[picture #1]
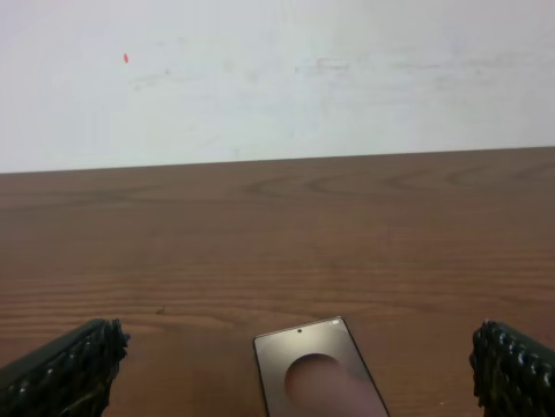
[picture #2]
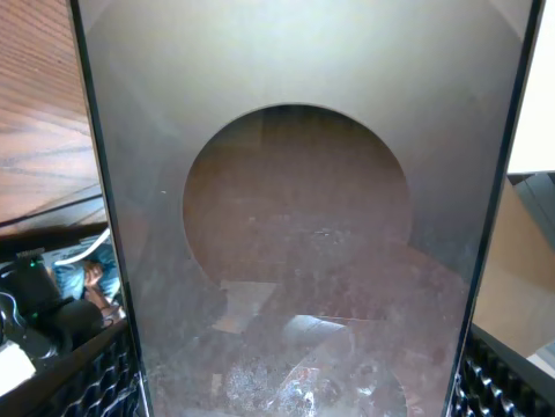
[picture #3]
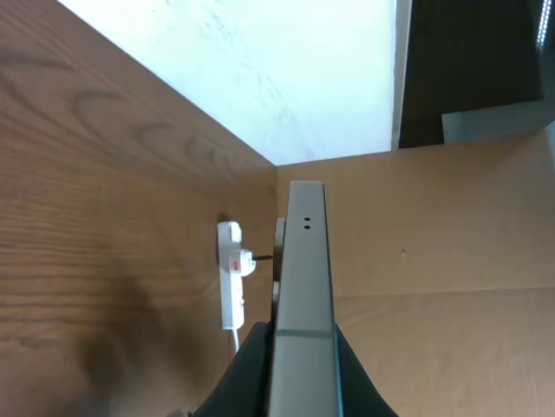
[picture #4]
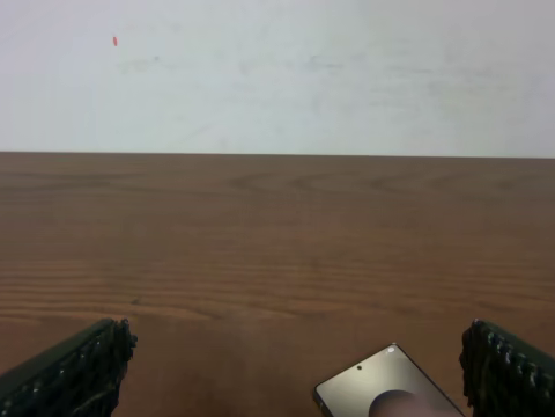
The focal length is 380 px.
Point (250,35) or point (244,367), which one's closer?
point (244,367)
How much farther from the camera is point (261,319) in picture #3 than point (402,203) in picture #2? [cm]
88.0 centimetres
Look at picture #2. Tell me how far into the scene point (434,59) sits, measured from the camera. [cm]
6.5 centimetres
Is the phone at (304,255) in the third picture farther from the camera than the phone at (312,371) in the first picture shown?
no
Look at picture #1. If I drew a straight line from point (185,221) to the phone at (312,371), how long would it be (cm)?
26.0 centimetres
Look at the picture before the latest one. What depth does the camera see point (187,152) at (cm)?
65.4 centimetres
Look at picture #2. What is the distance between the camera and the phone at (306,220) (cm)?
7.8 centimetres
